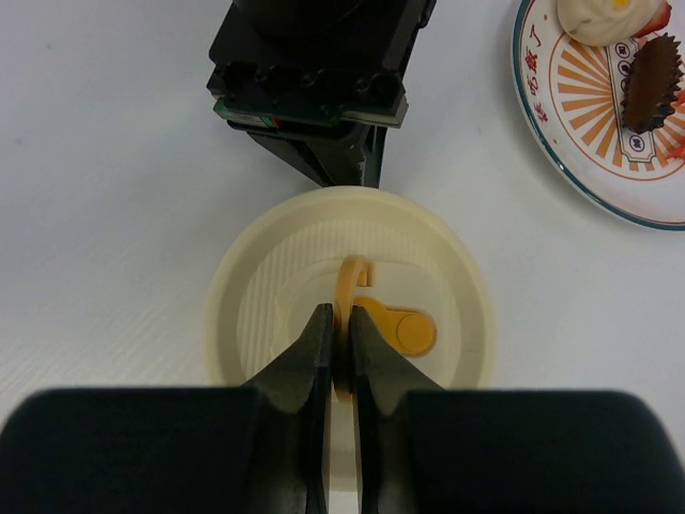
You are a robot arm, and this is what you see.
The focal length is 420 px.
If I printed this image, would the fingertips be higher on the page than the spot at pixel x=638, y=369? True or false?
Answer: True.
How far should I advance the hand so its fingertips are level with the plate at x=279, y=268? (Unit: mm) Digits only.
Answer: 23
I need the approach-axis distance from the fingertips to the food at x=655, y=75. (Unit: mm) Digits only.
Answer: 183
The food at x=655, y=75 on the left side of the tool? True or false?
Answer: False.
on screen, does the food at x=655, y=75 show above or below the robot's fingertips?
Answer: Above.
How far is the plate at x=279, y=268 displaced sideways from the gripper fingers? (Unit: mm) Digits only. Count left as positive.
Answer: 25
